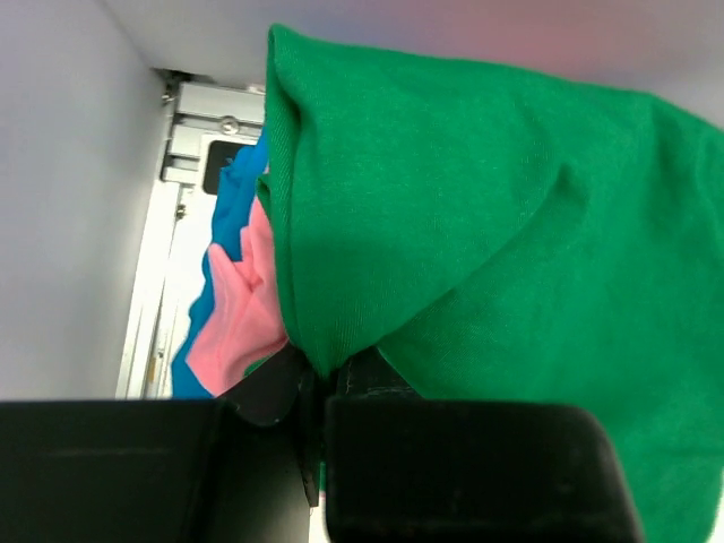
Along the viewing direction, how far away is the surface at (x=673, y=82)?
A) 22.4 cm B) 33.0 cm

A) 22.4 cm

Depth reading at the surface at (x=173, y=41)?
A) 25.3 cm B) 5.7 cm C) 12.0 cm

A) 25.3 cm

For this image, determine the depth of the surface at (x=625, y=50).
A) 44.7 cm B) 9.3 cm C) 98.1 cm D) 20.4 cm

D) 20.4 cm

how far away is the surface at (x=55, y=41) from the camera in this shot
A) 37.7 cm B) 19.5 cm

B) 19.5 cm

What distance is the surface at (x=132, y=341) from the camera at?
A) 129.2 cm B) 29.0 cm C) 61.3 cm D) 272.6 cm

B) 29.0 cm

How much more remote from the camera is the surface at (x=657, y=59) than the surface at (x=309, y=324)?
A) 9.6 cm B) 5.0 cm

A) 9.6 cm

